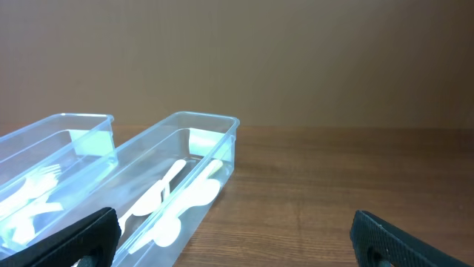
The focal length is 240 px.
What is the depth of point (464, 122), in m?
0.59
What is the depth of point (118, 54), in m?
0.56
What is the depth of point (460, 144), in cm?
52.3
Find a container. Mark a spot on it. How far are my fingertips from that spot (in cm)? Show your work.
Where the fingertips would meet: pixel (234, 220), depth ≈ 9.5 cm
Container: pixel (191, 137), depth ≈ 46.6 cm
Forward = object depth - fingertip depth = 46.6 - 9.5 = 37.1 cm
Right of the fingertips ≈ -8.4 cm
Down from the fingertips ≈ -2.5 cm
Distance = √(forward² + right² + down²) = √(37.1² + (-8.4)² + (-2.5)²) = 38.1 cm
